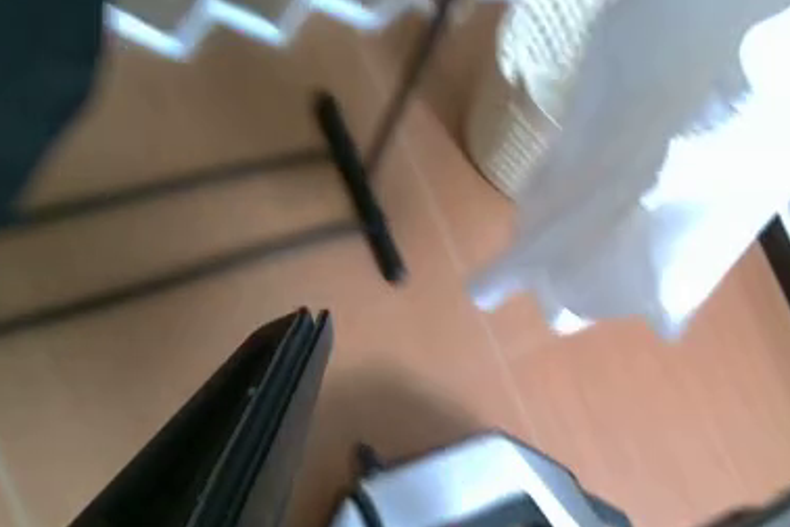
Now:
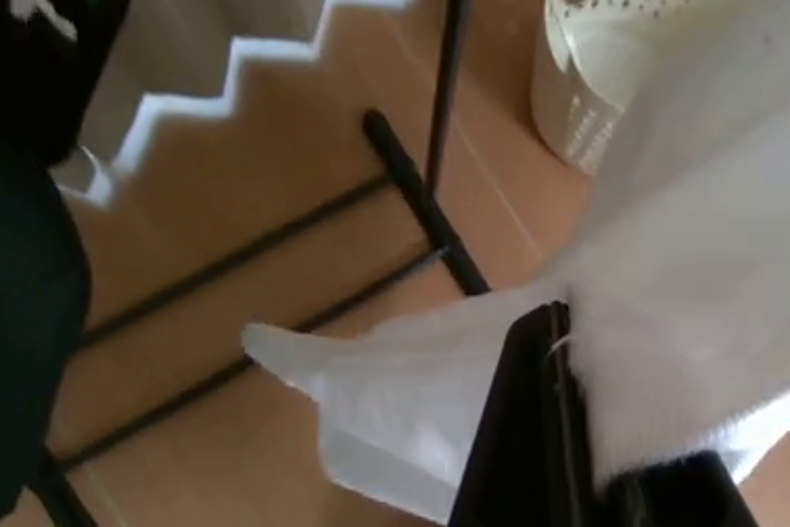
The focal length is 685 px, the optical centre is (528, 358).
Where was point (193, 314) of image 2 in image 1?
[109, 229]
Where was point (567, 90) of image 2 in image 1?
[510, 108]
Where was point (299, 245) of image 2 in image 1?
[232, 192]
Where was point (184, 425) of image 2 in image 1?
[75, 334]
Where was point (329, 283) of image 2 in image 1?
[253, 232]
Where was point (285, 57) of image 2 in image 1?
[252, 28]
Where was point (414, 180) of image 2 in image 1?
[354, 162]
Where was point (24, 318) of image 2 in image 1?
[57, 90]
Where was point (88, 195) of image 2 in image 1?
hidden
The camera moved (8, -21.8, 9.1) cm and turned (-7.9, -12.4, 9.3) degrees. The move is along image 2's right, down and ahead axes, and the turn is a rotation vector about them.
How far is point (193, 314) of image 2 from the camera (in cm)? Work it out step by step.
In image 1: (109, 229)
Lens distortion: small
Corrected for the turn = (109, 229) rotated by (7.9, 12.4, -9.3) degrees = (262, 201)
Disparity in y = 201 - 314 = -113 px
Pixels from centre = 201 - 358 = -157 px
Depth = (focal length * move down - pixels from centre * move ahead) / disparity = (685 * (-21.8) - (-157) * 9.1) / (-113) = (-14933 - (-1428.7)) / (-113) = -13504.3 / (-113) = 119.5 cm
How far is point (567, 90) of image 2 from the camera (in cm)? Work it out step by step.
In image 1: (510, 108)
Lens distortion: small
Corrected for the turn = (510, 108) rotated by (7.9, 12.4, -9.3) degrees = (611, -15)
Disparity in y = -15 - 90 = -105 px
Pixels from centre = -15 - 358 = -373 px
Depth = (focal length * move down - pixels from centre * move ahead) / disparity = (685 * (-21.8) - (-373) * 9.1) / (-105) = (-14933 - (-3394.3)) / (-105) = -11538.7 / (-105) = 109.9 cm
